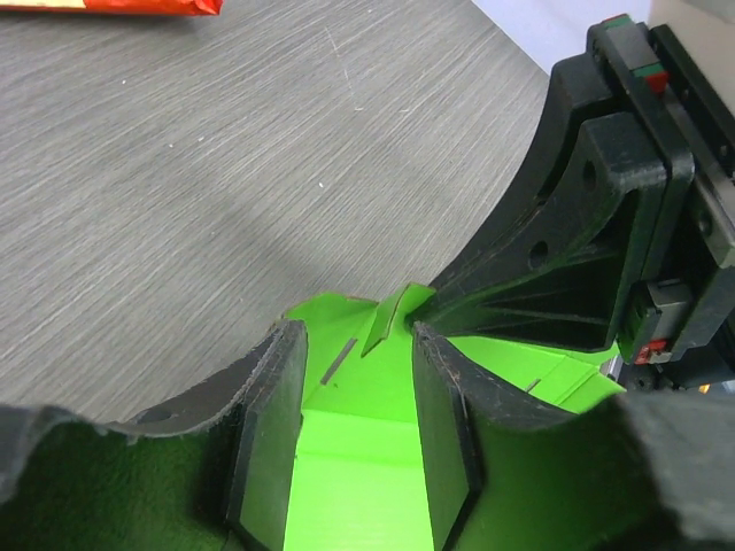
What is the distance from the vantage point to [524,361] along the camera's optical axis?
0.24 meters

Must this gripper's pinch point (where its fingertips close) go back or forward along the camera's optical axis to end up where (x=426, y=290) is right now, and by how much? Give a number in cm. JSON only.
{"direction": "forward", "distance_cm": 3.3}

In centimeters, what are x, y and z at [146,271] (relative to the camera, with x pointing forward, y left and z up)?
(26.6, 13.2, 0.4)

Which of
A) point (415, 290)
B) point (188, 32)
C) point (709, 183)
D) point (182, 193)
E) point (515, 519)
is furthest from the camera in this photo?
point (188, 32)

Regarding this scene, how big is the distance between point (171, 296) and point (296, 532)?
0.15 metres

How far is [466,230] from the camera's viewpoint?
1.277 feet

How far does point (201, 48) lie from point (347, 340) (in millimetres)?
279

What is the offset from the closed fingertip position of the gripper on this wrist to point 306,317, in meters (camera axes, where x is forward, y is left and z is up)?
(0.034, 0.022, 0.002)

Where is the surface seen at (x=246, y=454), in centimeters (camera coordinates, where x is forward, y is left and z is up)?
(7.4, 2.0, -2.9)

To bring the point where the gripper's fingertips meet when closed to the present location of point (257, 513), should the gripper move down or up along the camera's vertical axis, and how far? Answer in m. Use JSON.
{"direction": "down", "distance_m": 0.026}

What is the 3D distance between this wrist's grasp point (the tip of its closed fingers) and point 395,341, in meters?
0.06

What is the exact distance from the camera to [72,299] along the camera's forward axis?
9.61 inches

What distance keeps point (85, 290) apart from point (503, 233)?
8.87 inches

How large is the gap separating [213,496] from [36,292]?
238 mm

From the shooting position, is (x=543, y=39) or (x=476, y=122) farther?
(x=543, y=39)

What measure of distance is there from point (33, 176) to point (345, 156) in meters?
0.21

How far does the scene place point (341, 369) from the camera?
21.8 cm

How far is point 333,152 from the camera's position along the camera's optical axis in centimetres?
36.2

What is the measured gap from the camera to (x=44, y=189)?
10.22 inches

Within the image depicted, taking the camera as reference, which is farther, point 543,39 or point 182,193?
point 543,39

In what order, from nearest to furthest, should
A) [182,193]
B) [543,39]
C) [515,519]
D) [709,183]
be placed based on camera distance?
1. [515,519]
2. [709,183]
3. [182,193]
4. [543,39]

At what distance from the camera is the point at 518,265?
14.5cm

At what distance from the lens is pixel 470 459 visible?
71 mm

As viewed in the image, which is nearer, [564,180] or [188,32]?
[564,180]

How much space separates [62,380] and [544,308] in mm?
233

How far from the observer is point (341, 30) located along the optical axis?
42.5 centimetres

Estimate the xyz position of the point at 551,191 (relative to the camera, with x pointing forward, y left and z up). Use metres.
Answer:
(0.137, -0.056, 0.026)
